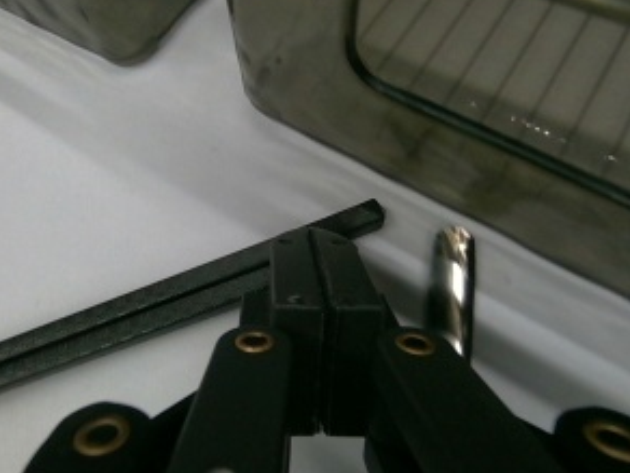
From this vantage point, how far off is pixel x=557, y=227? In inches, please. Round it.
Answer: The camera sees pixel x=557, y=227 at a depth of 4 in.
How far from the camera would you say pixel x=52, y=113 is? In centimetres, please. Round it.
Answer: Pixel x=52, y=113 is at a depth of 13 cm.
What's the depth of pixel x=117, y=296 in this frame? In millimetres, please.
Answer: The camera is separated from pixel x=117, y=296 by 108 mm.
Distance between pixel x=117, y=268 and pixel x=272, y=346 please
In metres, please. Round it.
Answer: distance from pixel x=117, y=268 to pixel x=272, y=346 is roughly 0.07 m
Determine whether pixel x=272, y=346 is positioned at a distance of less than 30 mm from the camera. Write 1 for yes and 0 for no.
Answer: 0
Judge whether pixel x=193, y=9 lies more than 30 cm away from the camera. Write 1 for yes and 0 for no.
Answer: 0
